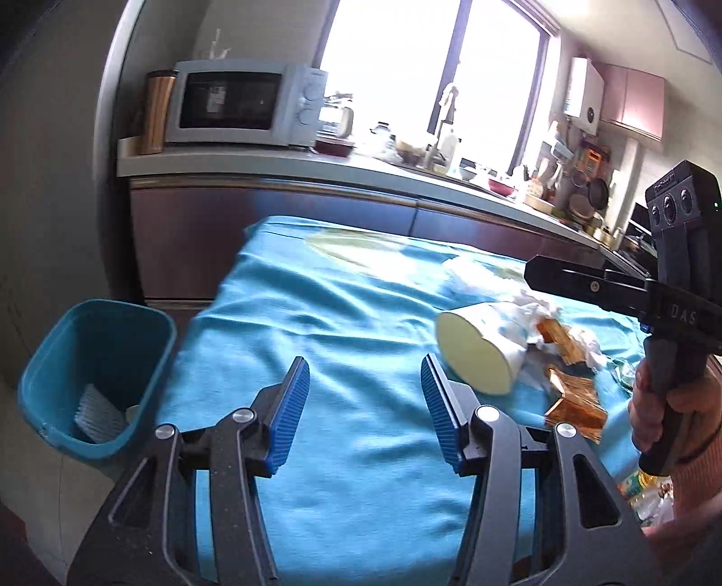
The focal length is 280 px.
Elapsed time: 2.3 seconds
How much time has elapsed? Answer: The elapsed time is 2.3 seconds.
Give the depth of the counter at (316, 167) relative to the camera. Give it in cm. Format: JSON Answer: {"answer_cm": 55.5}
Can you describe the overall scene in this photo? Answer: This is a kitchen with a long counter running under a bright window and a table covered in blue cloth in front. Some crumpled, discarded-looking items lie on the table, and a bin stands on the floor to the left. A hand on the right side is holding a black device.
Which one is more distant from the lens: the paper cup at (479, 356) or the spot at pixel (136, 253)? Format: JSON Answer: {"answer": "spot at pixel (136, 253)"}
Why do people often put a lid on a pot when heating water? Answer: A lid keeps the heat in, so the water boils faster.
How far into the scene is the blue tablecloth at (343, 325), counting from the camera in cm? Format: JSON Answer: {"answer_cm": 23.8}
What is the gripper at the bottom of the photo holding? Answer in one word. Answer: Nothing
